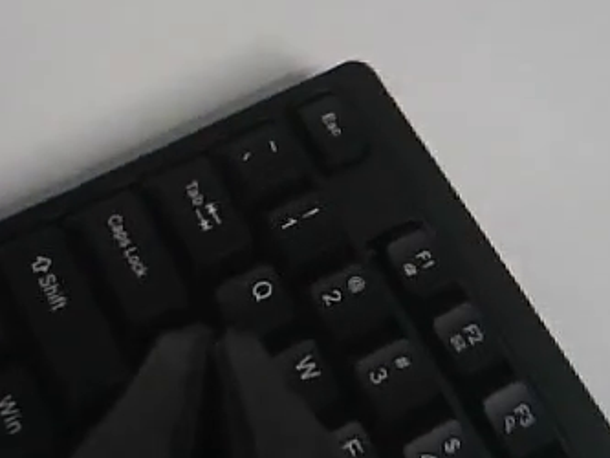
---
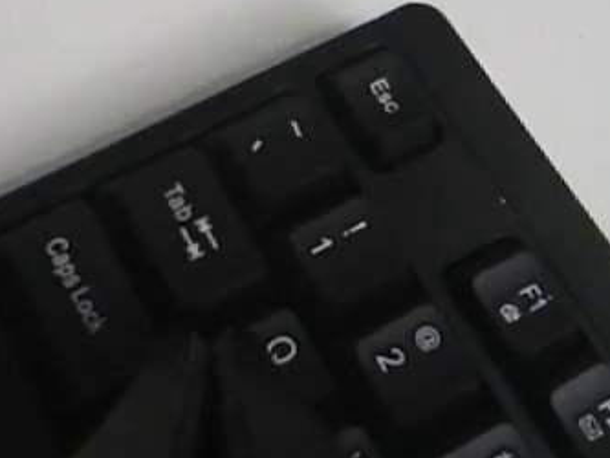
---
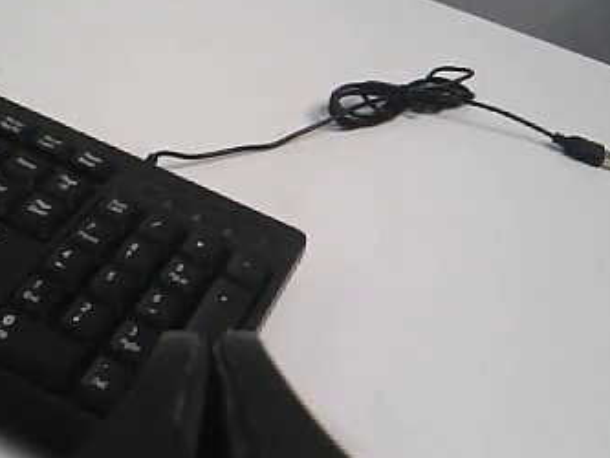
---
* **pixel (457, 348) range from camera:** 39.2 centimetres.
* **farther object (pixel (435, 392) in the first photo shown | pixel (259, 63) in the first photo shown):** Pixel (259, 63) in the first photo shown.
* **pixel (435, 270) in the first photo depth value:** 21.0 centimetres.
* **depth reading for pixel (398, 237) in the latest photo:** 43.9 centimetres.
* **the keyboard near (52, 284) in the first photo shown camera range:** 19.1 centimetres.
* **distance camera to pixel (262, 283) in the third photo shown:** 34.8 centimetres.
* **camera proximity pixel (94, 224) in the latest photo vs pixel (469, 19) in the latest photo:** Pixel (94, 224) in the latest photo.
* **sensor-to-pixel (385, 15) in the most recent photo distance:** 63.3 centimetres.
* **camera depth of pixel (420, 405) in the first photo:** 19.9 centimetres.
